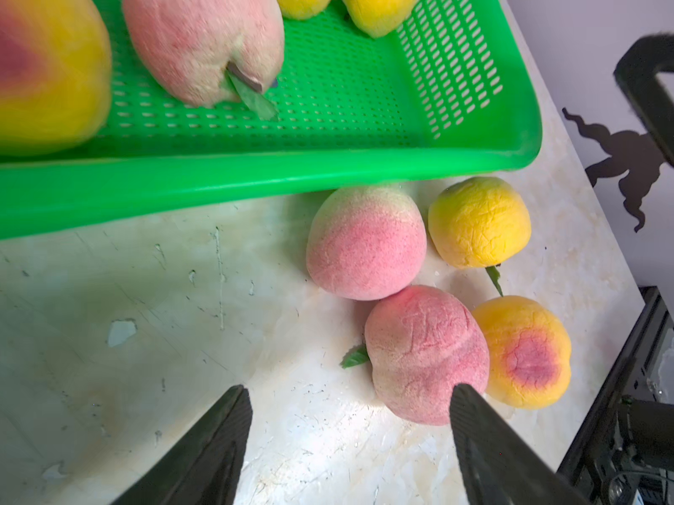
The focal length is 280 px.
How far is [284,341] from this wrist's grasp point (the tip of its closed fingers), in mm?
91

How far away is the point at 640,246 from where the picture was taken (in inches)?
20.00

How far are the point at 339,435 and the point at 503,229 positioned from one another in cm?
17.4

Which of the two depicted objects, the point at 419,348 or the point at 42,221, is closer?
the point at 42,221

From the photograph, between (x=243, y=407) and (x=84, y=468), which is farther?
(x=84, y=468)

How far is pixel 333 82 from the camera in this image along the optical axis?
0.246 m

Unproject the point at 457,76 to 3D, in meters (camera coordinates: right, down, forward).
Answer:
(0.112, -0.152, 0.253)

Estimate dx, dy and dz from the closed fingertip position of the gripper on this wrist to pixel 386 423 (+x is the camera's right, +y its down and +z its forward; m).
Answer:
(0.031, 0.064, 0.102)

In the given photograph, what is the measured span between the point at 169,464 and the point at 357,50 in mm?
315

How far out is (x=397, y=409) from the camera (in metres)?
0.172

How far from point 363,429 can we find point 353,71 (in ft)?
0.918

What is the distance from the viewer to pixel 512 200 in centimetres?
20.7

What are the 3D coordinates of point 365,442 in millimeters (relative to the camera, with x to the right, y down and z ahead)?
(19, 117, 189)

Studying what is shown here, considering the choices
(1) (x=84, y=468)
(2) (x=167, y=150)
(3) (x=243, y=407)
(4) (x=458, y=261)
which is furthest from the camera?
(4) (x=458, y=261)

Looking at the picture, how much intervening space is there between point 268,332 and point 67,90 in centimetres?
13.7

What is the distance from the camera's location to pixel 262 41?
150mm

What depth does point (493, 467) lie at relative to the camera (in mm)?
70

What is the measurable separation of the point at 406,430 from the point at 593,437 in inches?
9.95

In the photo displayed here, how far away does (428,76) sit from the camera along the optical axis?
0.894 feet

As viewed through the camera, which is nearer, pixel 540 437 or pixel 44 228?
pixel 44 228

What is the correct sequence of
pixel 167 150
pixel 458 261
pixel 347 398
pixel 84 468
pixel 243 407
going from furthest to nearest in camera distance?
pixel 458 261
pixel 347 398
pixel 167 150
pixel 84 468
pixel 243 407

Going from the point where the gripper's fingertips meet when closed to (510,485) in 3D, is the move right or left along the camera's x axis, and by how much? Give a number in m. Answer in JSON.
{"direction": "right", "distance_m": 0.035}

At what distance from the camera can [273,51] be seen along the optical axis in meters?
0.158

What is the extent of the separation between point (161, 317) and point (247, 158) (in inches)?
4.17

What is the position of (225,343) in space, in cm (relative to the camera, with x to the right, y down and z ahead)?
(-6.3, 4.8, 16.5)

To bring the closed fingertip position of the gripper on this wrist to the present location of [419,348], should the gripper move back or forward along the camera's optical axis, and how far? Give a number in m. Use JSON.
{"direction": "forward", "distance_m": 0.062}

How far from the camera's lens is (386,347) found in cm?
17.0
